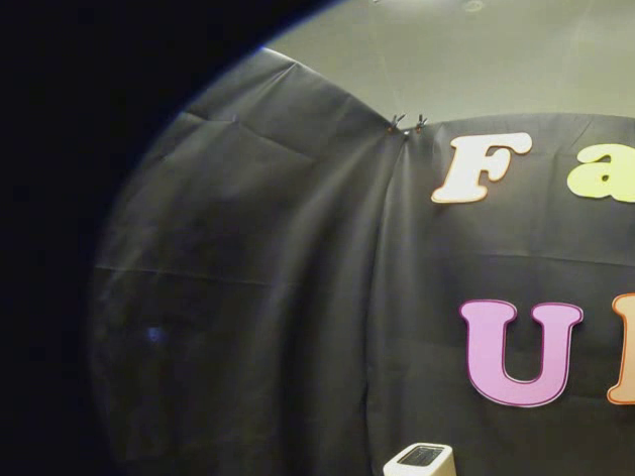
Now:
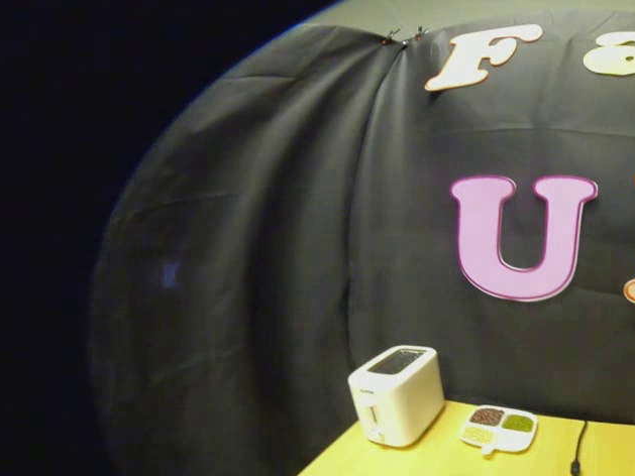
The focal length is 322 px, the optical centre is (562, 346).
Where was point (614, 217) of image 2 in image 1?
[596, 336]
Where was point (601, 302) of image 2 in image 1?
[589, 404]
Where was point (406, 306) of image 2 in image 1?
[419, 409]
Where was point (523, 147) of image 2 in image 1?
[520, 273]
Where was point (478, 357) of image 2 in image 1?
[484, 452]
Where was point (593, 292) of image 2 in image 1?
[582, 398]
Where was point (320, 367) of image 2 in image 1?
[343, 458]
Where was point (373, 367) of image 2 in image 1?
[400, 460]
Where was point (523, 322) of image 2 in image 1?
[524, 422]
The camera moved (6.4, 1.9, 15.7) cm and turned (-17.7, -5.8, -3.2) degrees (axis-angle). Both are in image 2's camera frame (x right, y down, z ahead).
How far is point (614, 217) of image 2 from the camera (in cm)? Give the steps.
Match in image 1: (596, 336)
Lens distortion: too large to triangulate
Estimated depth ≈ 54.3 cm
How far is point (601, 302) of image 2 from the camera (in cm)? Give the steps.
Match in image 1: (589, 404)
Lens distortion: too large to triangulate
Estimated depth ≈ 61.4 cm
